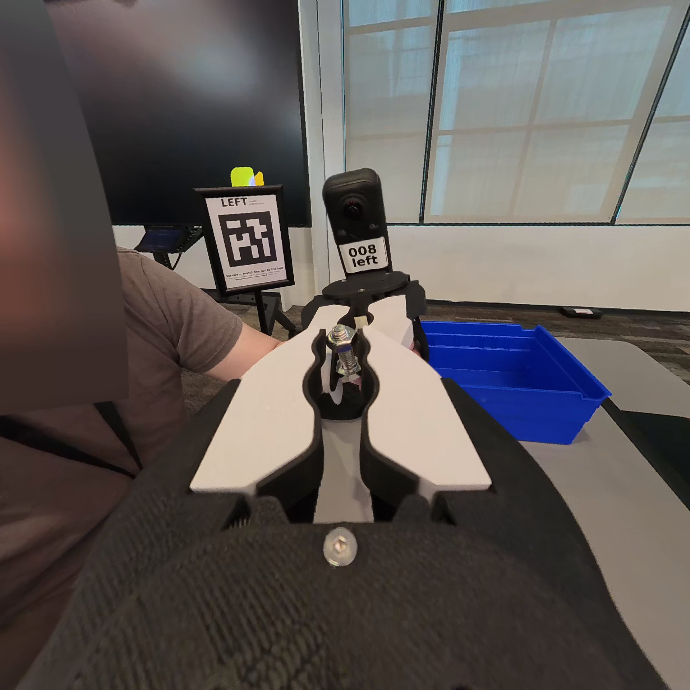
Comparing the spot at (x=575, y=470) with the spot at (x=539, y=145), the object at greater depth is the spot at (x=539, y=145).
In terms of distance to the camera, between the spot at (x=554, y=492) and the spot at (x=641, y=98) the larger belongs to the spot at (x=641, y=98).
Seen from the camera, the spot at (x=398, y=250) lies at a depth of 2824 mm.
